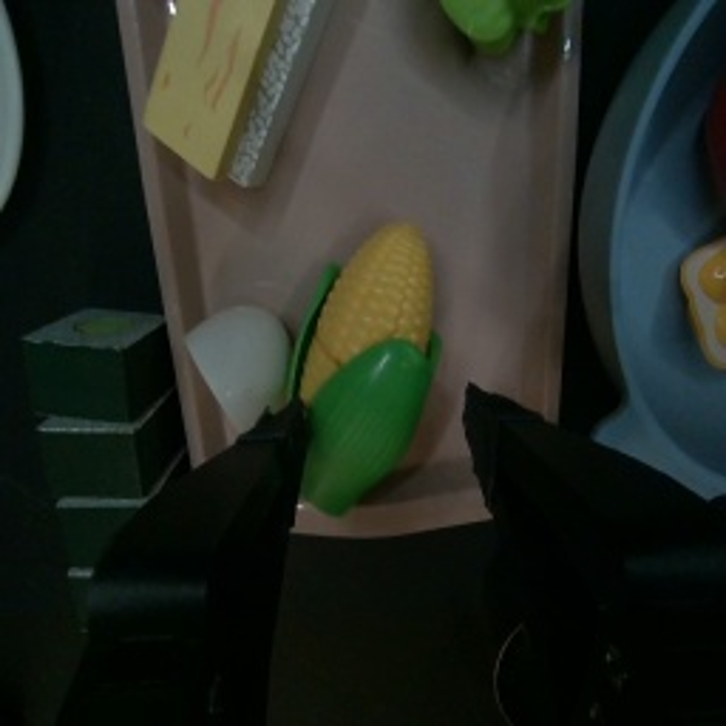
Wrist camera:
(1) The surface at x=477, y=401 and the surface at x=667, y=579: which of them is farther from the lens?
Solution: The surface at x=477, y=401 lies farther out.
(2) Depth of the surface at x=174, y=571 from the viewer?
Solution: About 2.8 in from the camera.
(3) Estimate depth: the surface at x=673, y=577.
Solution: Estimated at 2.8 in.
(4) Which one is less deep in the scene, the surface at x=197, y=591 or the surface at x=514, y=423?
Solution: The surface at x=197, y=591, I think.
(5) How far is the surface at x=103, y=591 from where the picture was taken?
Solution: Depth: 2.8 in.
